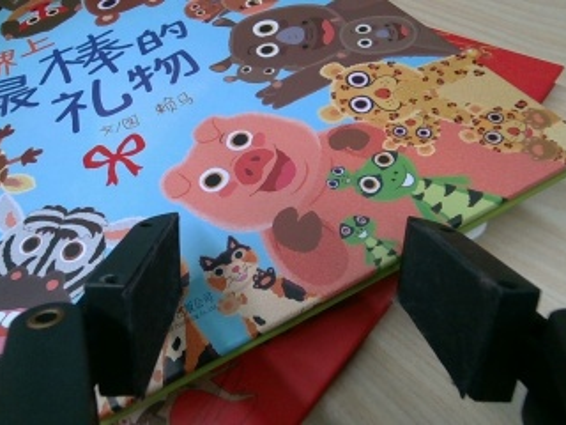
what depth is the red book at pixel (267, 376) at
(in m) 0.108m
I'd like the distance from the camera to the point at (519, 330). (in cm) 6.7cm
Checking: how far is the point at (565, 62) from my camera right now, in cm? 17.9cm
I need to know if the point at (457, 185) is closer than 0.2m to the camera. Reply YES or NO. YES
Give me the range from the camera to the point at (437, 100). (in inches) 5.3in
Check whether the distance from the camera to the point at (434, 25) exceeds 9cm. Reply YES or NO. YES
